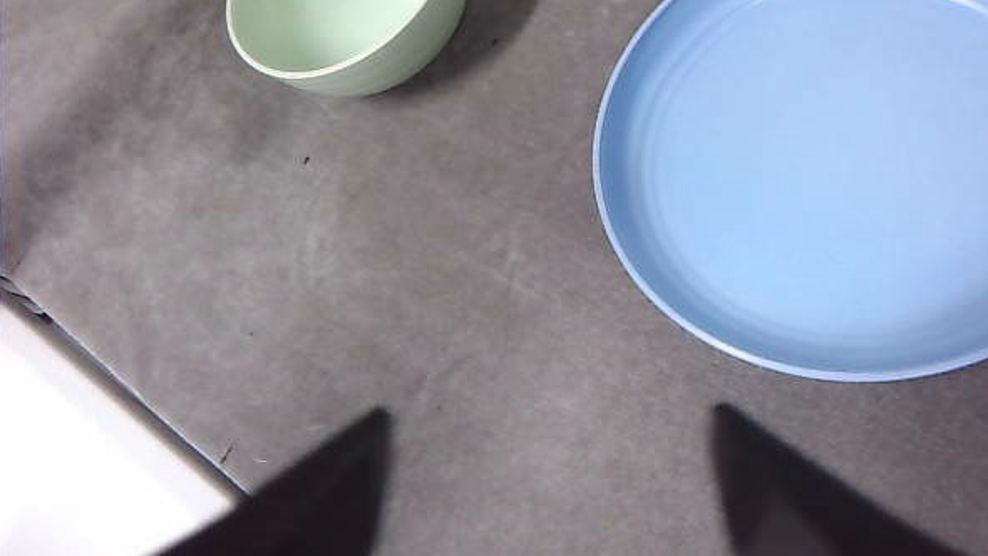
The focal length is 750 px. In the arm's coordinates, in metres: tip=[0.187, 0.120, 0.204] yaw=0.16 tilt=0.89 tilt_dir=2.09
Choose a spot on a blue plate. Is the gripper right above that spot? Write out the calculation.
Blue plate: pixel (833, 134)
Spot straight below the gripper: (741, 533)
Error right in the image ≈ 0.054 m
Error up in the image ≈ 0.153 m
Image right, in the arm's axes = (cos(yaw), sin(yaw)) = (cos(0.16), sin(0.16)) = (0.987, 0.159)
Image up, in the arm's axes = (-sin(yaw), cos(yaw)) = (-0.159, 0.987)
Move = error right × image right + error up × image up = 0.054 × (0.987, 0.159) + 0.153 × (-0.159, 0.987) = (0.029, 0.160) m
Target = tip + move = (0.187, 0.120) + (0.029, 0.160) = (0.216, 0.280) m
Length of the move = √(0.029² + 0.160²) = 0.163 m
Lined up (within 0.02 m)? 0.163 ≥ 0.02, so no
